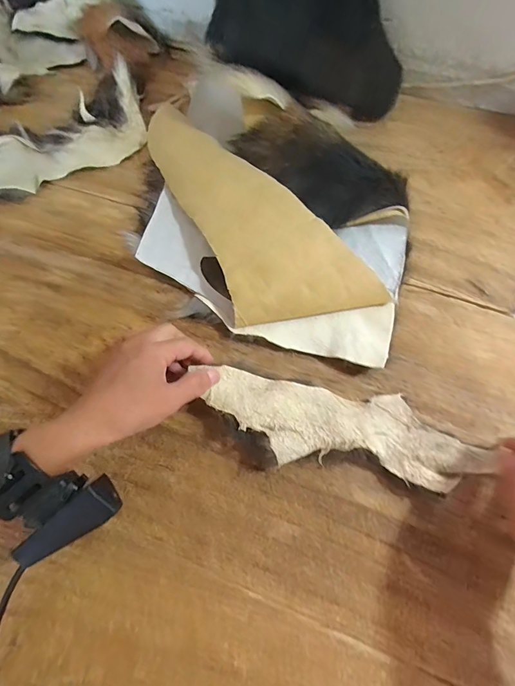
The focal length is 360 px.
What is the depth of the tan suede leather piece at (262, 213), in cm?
38.2
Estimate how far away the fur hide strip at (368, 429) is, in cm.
30.5
